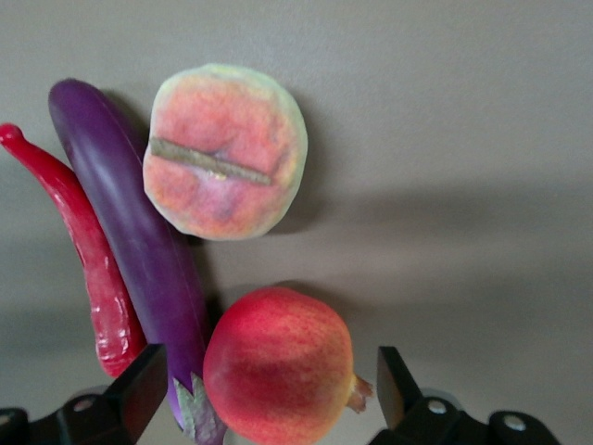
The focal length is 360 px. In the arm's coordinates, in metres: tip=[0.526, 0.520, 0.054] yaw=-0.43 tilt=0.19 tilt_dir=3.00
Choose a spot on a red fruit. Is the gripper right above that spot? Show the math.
Red fruit: at (278, 365)
Spot straight below the gripper: (275, 354)
Error right in the image ≈ 0.003 m
Error up in the image ≈ 0.000 m
Image right, in the arm's axes = (cos(yaw), sin(yaw)) = (cos(-0.43), sin(-0.43)) = (0.909, -0.417)
Image up, in the arm's axes = (-sin(yaw), cos(yaw)) = (0.417, 0.909)
Move = error right × image right + error up × image up = 0.003 × (0.909, -0.417) + 0.000 × (0.417, 0.909) = (0.003, -0.001) m
Target = tip + move = (0.526, 0.520) + (0.003, -0.001) = (0.529, 0.519) m
Length of the move = √(0.003² + (-0.001)²) = 0.003 m
Lined up (within 0.02 m)? 0.003 < 0.02, so yes
